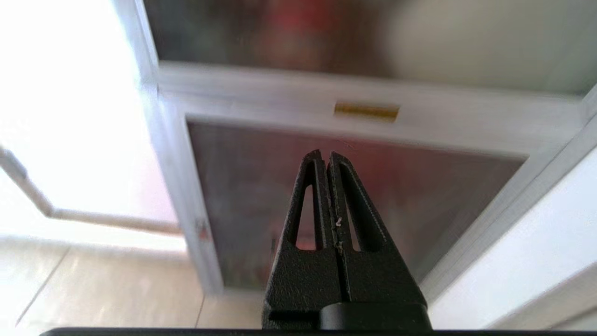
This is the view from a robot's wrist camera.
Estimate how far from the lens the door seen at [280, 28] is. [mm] The distance from the camera to the door seen at [280, 28] is 365 millimetres.
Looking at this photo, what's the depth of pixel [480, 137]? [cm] The distance between the lens and pixel [480, 137] is 43.9 centimetres.
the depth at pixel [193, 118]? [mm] Seen from the camera, pixel [193, 118] lies at a depth of 469 millimetres.
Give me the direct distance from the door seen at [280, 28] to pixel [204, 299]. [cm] In the real scene, the door seen at [280, 28] and pixel [204, 299] are separated by 104.7 centimetres, point to point.
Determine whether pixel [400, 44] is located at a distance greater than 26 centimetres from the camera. Yes.
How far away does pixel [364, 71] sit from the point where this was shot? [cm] The depth of pixel [364, 71] is 39.2 centimetres.
